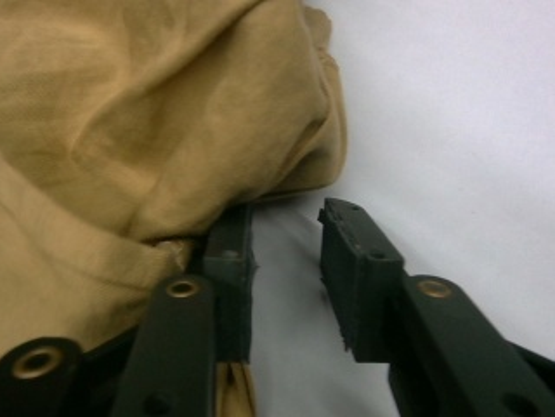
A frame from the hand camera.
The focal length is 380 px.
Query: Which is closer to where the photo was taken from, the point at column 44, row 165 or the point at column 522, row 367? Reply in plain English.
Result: Comparing the point at column 44, row 165 with the point at column 522, row 367, the nearer to the camera is the point at column 522, row 367.
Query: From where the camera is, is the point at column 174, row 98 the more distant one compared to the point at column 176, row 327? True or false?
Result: true
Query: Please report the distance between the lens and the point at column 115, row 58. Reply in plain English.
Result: In this image, the depth of the point at column 115, row 58 is roughly 10.4 centimeters.
